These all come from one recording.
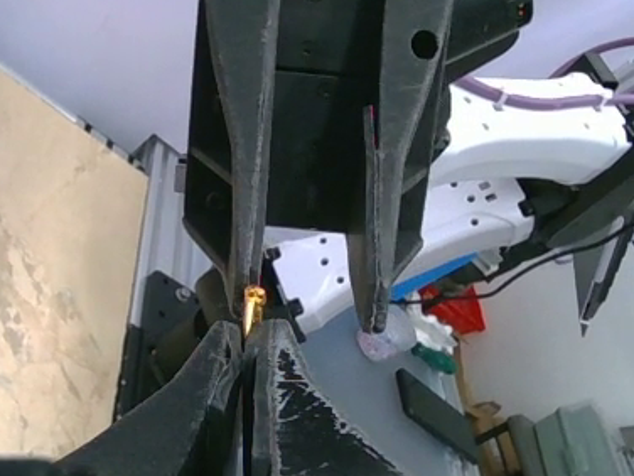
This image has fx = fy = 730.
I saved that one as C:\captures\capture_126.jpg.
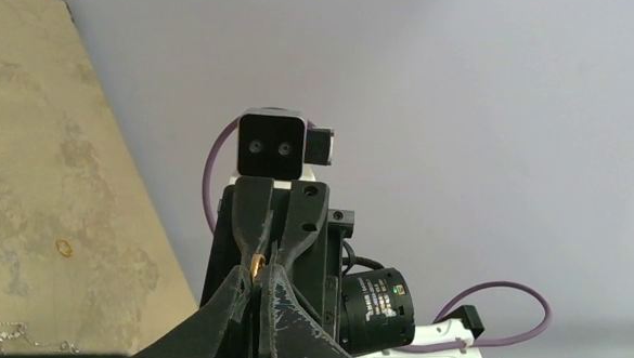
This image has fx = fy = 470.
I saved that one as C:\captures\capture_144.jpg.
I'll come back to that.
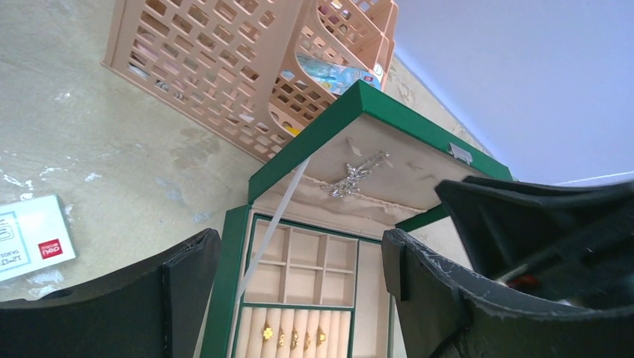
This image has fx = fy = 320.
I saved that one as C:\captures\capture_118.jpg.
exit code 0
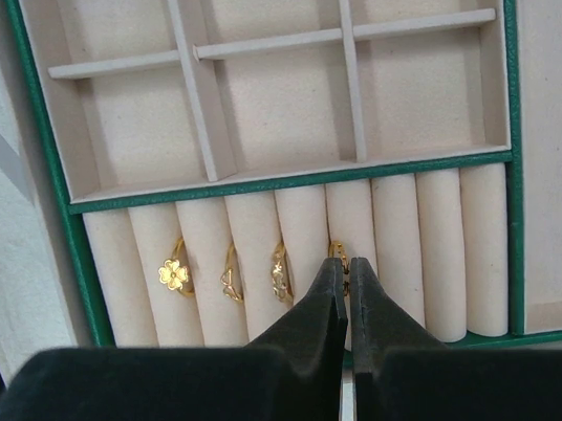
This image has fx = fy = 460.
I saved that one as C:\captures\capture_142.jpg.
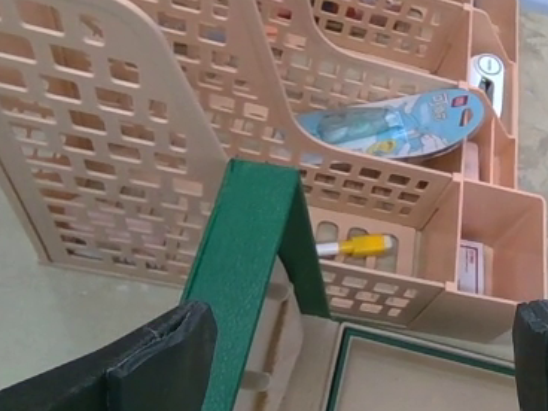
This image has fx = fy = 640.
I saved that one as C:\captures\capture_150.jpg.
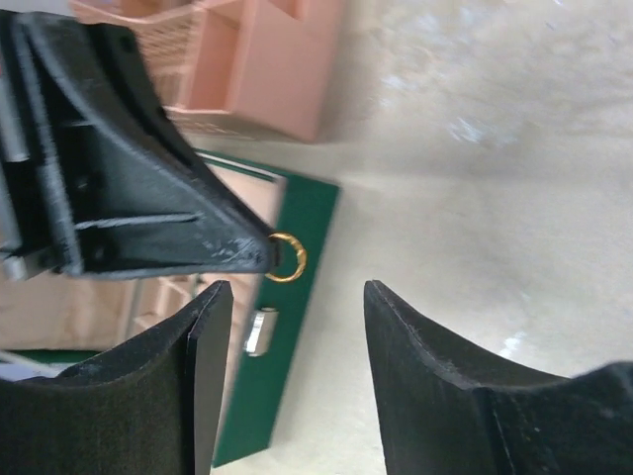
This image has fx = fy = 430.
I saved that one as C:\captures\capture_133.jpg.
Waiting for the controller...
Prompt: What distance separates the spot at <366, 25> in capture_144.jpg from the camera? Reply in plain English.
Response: The camera is separated from the spot at <366, 25> in capture_144.jpg by 80 centimetres.

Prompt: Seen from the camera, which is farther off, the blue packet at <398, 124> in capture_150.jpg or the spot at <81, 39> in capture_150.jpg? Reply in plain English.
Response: Between the blue packet at <398, 124> in capture_150.jpg and the spot at <81, 39> in capture_150.jpg, the one lying at greater depth is the blue packet at <398, 124> in capture_150.jpg.

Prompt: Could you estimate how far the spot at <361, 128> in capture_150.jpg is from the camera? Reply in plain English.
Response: Looking through the camera, the spot at <361, 128> in capture_150.jpg is about 46 centimetres away.

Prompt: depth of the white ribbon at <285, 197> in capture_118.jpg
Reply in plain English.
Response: The camera sees the white ribbon at <285, 197> in capture_118.jpg at a depth of 27 centimetres.

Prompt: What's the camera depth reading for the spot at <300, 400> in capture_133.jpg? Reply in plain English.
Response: The camera sees the spot at <300, 400> in capture_133.jpg at a depth of 34 centimetres.

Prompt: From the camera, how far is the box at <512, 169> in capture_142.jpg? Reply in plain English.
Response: The z-distance from the camera to the box at <512, 169> in capture_142.jpg is 14 centimetres.

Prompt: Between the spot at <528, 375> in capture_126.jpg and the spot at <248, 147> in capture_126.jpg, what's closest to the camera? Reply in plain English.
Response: For the spot at <528, 375> in capture_126.jpg versus the spot at <248, 147> in capture_126.jpg, closer to the camera is the spot at <248, 147> in capture_126.jpg.

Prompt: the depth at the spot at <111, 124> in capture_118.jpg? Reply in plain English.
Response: From where the picture was taken, the spot at <111, 124> in capture_118.jpg is about 32 centimetres away.

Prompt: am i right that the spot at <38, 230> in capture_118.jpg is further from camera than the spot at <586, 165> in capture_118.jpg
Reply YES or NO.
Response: NO.

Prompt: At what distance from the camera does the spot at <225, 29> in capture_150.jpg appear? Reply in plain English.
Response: Relative to the camera, the spot at <225, 29> in capture_150.jpg sits at a depth of 34 centimetres.

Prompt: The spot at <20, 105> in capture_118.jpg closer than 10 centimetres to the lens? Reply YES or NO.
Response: NO.

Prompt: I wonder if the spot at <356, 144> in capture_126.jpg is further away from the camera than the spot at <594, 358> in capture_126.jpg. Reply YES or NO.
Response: NO.

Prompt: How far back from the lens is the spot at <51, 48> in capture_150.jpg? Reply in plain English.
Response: In camera coordinates, the spot at <51, 48> in capture_150.jpg has a depth of 25 centimetres.

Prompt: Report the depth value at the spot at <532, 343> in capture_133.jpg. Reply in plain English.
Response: The camera is separated from the spot at <532, 343> in capture_133.jpg by 24 centimetres.

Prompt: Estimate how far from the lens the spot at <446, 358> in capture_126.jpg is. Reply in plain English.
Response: The spot at <446, 358> in capture_126.jpg lies at roughly 106 centimetres from the camera.

